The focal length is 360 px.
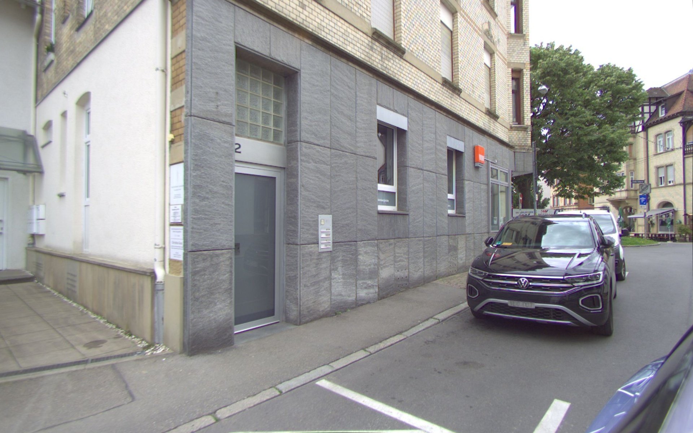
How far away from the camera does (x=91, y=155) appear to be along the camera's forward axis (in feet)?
20.2

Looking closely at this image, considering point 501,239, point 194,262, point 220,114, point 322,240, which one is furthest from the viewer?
point 501,239

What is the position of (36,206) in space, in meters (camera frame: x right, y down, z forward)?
(-7.23, -0.12, 8.50)

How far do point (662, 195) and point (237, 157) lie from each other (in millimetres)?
46322

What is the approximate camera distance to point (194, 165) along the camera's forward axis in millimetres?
3939

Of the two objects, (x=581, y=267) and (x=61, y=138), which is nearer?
(x=581, y=267)

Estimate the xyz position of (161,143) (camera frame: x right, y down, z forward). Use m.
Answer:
(-2.16, -0.79, 4.28)

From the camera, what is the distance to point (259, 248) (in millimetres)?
5160

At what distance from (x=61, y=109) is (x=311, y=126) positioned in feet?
19.3

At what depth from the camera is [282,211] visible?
5.32 metres

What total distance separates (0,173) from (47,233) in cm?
210

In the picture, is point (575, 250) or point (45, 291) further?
point (45, 291)

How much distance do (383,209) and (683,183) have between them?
41431 millimetres

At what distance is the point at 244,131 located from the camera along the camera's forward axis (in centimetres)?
486

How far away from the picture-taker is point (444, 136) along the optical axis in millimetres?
8722

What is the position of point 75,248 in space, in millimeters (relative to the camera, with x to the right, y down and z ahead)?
(-5084, 661, 6835)

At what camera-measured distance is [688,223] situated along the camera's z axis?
105 feet

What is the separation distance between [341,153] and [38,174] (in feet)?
26.9

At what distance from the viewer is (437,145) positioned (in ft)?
27.5

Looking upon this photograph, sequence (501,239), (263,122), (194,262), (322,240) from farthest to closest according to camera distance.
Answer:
(501,239) > (322,240) > (263,122) > (194,262)

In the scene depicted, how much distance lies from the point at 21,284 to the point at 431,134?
31.0 ft

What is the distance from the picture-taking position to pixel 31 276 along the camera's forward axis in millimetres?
8047
